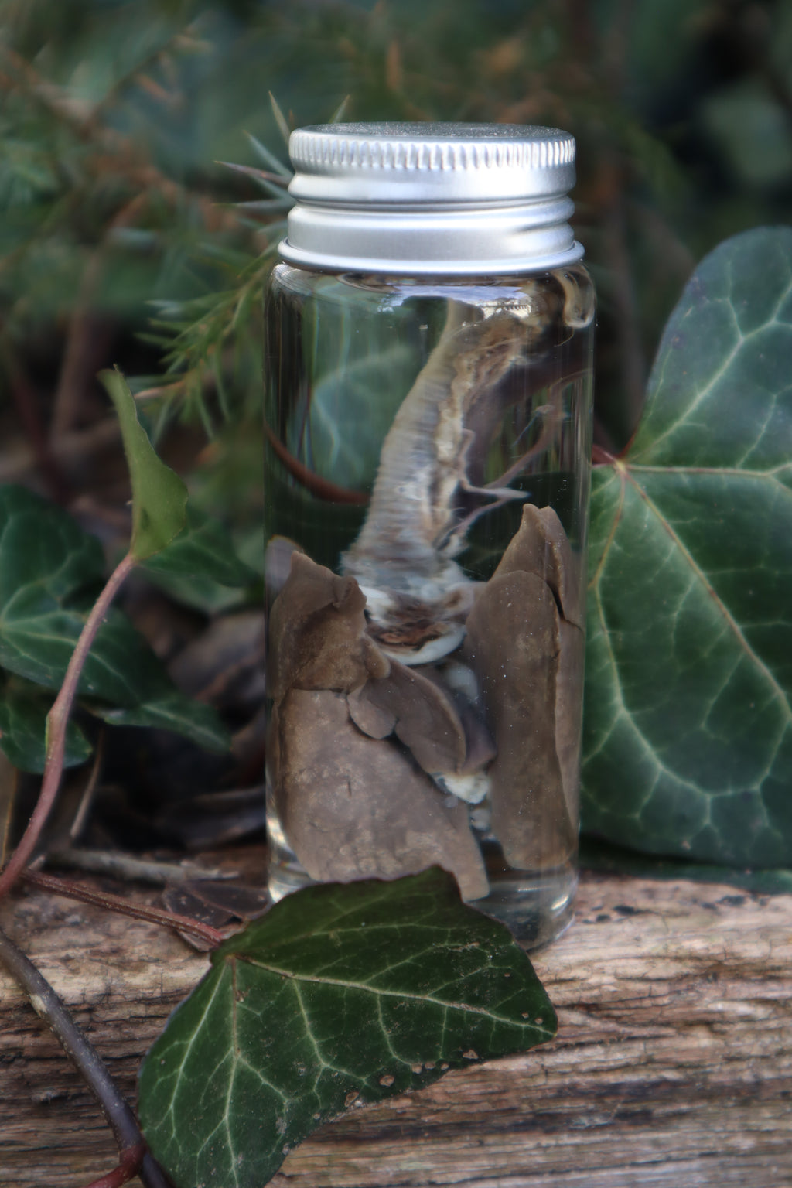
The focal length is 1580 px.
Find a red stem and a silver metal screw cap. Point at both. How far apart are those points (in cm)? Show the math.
Red stem: at (124, 906), depth ≈ 14.6 cm
Silver metal screw cap: at (431, 199), depth ≈ 13.0 cm
Difference in the image plane ≈ 6.7 cm
Depth difference = 14.6 - 13.0 = 1.6 cm
Straight-line distance = √(difference in the image plane² + depth difference²) = √(6.7² + 1.6²) = 6.9 cm
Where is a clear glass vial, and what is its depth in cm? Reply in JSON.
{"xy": [431, 516], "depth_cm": 14.3}
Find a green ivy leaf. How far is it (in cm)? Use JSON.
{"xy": [146, 478], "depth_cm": 14.2}
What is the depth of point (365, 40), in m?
0.20
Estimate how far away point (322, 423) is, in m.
0.15
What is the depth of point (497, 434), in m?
0.14
